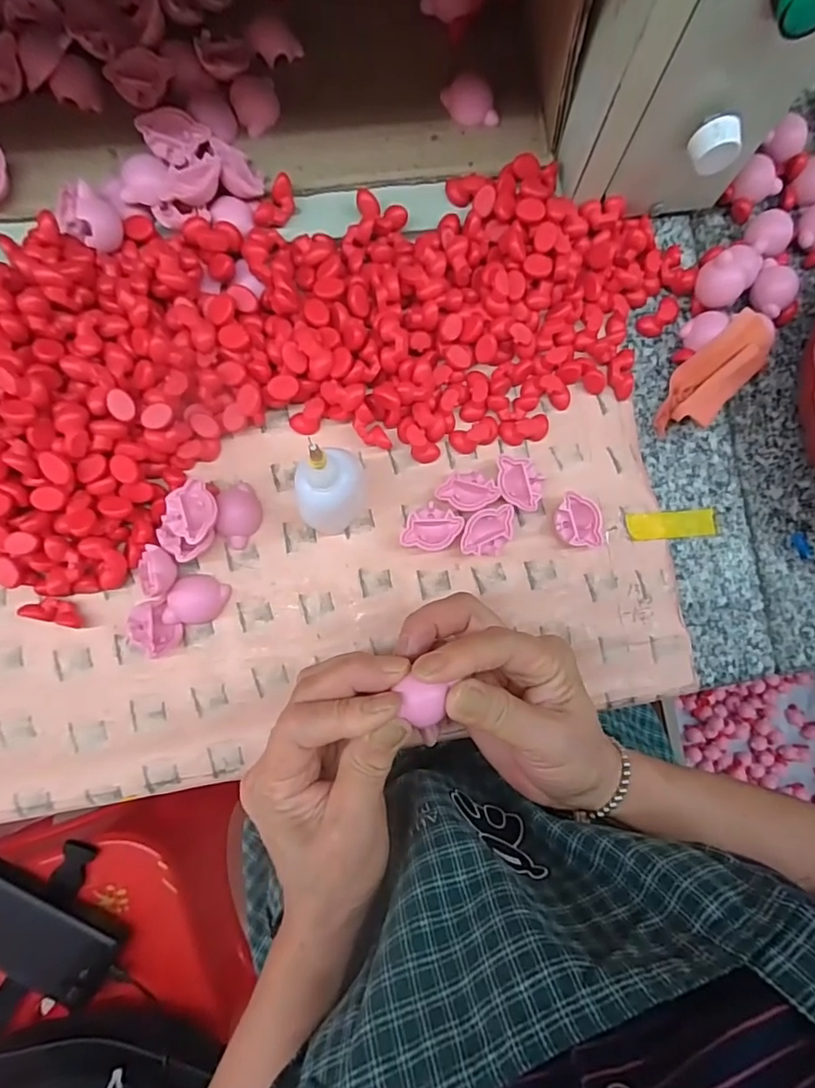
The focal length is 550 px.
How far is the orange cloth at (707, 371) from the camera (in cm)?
35.0
